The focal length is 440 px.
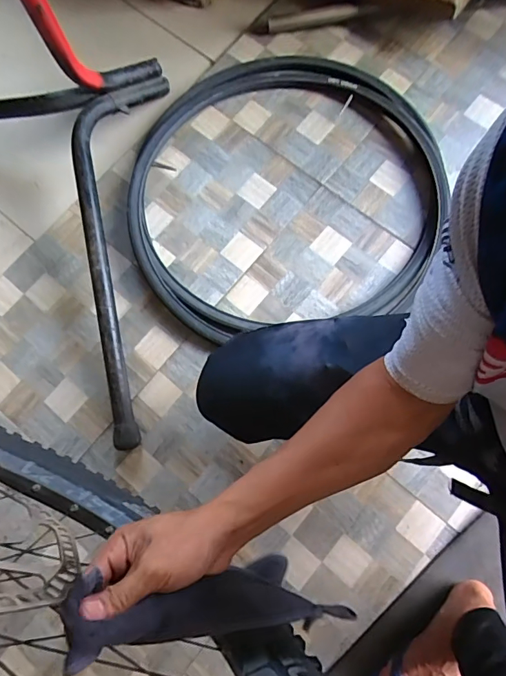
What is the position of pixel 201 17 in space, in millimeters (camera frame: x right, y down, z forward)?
(-126, -785, 1080)

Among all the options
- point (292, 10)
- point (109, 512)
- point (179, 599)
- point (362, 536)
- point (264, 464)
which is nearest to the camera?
point (179, 599)

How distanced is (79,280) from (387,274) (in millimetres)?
645

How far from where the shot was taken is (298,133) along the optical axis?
979 mm

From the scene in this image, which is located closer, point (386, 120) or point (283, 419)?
point (283, 419)

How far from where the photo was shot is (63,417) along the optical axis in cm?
87.3

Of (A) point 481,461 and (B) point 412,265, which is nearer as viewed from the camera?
(A) point 481,461

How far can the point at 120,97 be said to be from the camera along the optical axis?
94.1cm

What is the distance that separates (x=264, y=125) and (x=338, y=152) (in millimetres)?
179

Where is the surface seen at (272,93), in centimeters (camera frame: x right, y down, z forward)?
(4.5, -55.8, 100.5)

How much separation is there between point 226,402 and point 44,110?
75.6cm

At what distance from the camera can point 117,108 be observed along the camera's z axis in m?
0.95

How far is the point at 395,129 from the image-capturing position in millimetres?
963

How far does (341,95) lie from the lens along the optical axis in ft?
3.24

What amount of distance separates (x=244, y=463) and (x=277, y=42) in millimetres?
955

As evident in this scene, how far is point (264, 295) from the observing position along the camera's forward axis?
0.91 metres

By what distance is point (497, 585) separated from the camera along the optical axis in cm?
74.6

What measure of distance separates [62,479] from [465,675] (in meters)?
0.58

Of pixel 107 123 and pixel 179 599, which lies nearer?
pixel 179 599

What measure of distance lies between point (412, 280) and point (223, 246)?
39.1cm

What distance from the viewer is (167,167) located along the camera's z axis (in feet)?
3.23

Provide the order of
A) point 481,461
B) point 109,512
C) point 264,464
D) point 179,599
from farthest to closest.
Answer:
point 109,512 → point 481,461 → point 264,464 → point 179,599

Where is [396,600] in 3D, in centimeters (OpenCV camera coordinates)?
(25.0, 45.7, 76.5)
